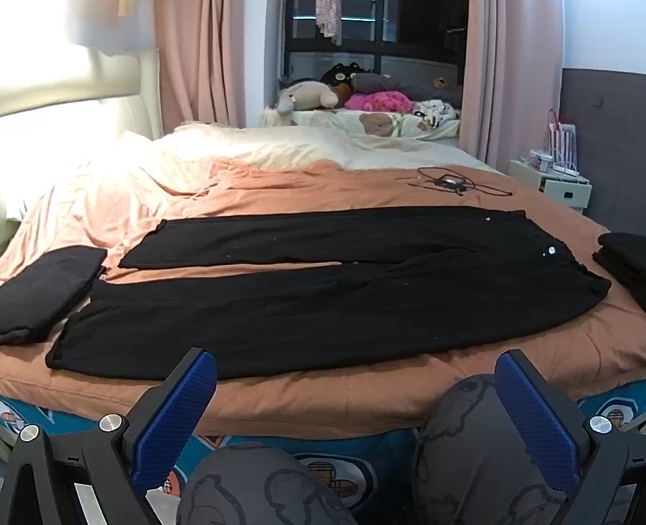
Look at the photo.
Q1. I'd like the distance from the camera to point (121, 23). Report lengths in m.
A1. 1.150

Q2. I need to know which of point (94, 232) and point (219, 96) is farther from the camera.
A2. point (219, 96)

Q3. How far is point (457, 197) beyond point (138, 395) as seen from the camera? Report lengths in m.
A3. 0.576

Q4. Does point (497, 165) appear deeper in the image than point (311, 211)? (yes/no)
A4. yes

